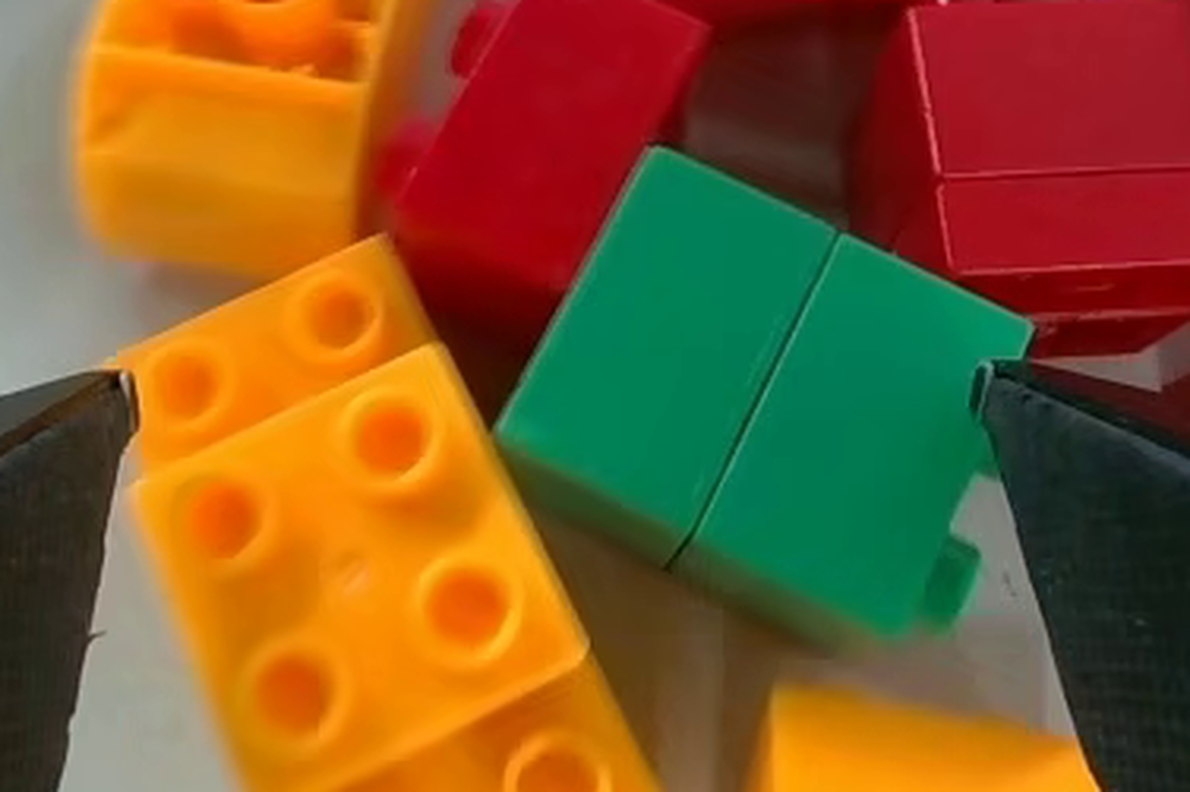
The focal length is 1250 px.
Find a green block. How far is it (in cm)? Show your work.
Pixel: (623, 424)
Endpoints: (566, 304), (754, 401)
Span in the image = √((754 - 566)² + (401 - 304)²) = 212 px
True span ≈ 1.7 cm
Depth = focal length · true span / span in the image = 1250 · 1.7 / 212 = 10.0 cm
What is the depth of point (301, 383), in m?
0.112
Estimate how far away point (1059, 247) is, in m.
0.103
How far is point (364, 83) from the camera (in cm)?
11.7
